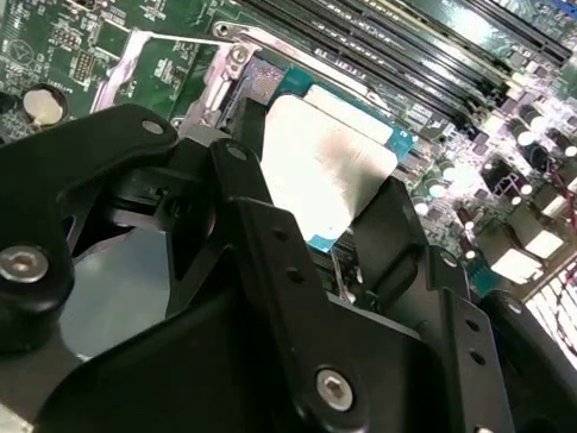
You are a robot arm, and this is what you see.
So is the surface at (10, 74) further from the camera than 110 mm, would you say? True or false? True.
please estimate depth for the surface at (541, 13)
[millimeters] 213 mm.
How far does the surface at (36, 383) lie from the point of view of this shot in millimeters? 62 mm.
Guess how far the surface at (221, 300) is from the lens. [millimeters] 81 mm.
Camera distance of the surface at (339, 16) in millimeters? 214 mm.
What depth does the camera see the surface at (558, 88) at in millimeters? 234 mm.
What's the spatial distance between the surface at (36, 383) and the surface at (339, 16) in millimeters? 199 mm.
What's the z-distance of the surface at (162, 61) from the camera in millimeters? 231 mm.
